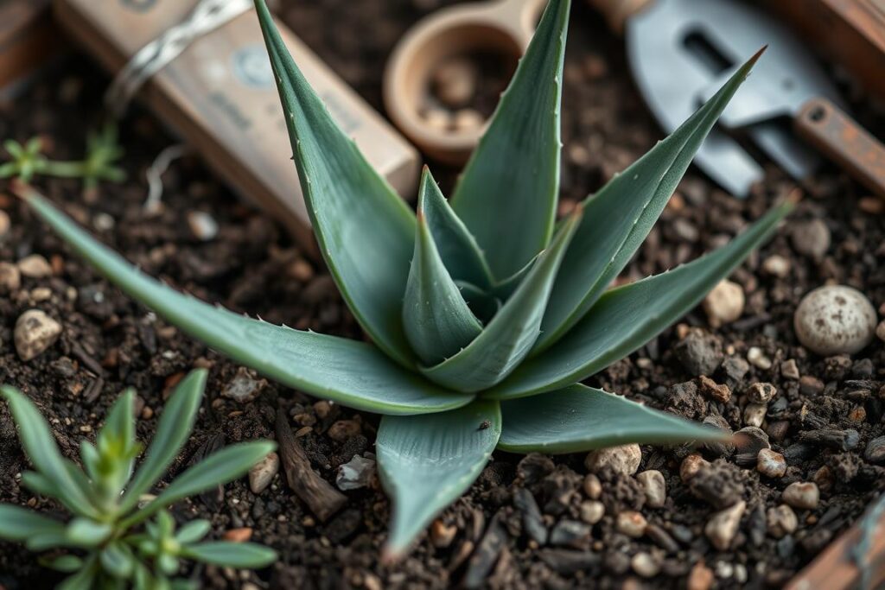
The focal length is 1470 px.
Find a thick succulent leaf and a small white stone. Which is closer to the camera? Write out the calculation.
Thick succulent leaf: at (269, 342), depth ≈ 40.1 cm
Small white stone: at (835, 320), depth ≈ 46.1 cm
Compare the depths: 40.1 < 46.1
Closer to the camera: thick succulent leaf
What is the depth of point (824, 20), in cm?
50.4
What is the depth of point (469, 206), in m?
0.464
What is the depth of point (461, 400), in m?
0.433
